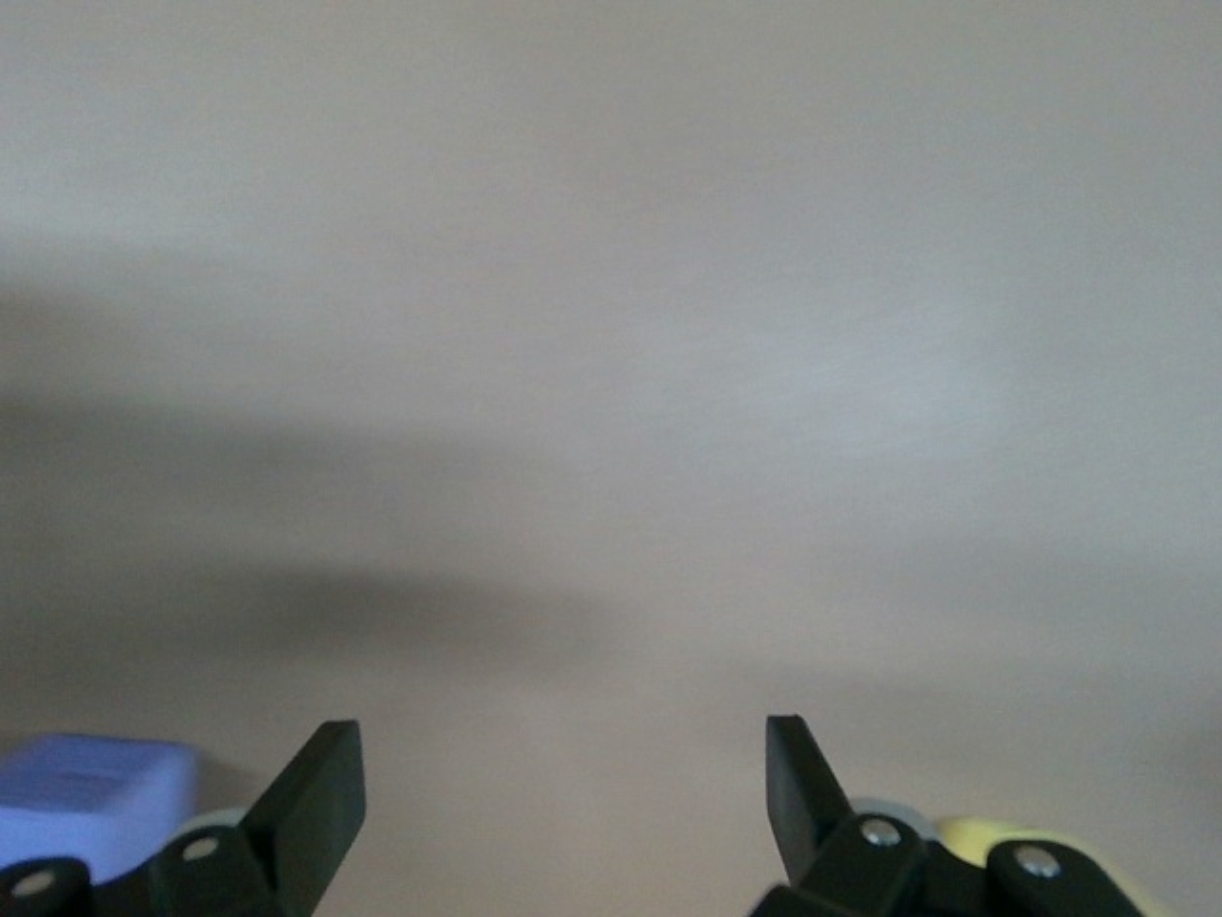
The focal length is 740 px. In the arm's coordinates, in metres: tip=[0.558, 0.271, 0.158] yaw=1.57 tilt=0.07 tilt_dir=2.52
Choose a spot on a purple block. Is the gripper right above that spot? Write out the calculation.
Purple block: at (96, 801)
Where the gripper would land: (572, 574)
Error right in the image: about -0.178 m
Error up in the image: about -0.070 m
Image right, in the arm's axes = (cos(yaw), sin(yaw)) = (cos(1.57), sin(1.57)) = (0.001, 1.000)
Image up, in the arm's axes = (-sin(yaw), cos(yaw)) = (-1.000, 0.001)
Move = error right * image right + error up * image up = -0.178 * (0.001, 1.000) + (-0.070) * (-1.000, 0.001) = (0.070, -0.178) m
Target = tip + move = (0.558, 0.271) + (0.070, -0.178) = (0.628, 0.093) m
Length of the move = sqrt(0.070^2 + (-0.178)^2) = 0.191 m
Lined up (within 0.02 m)? 0.191 >= 0.02, so no
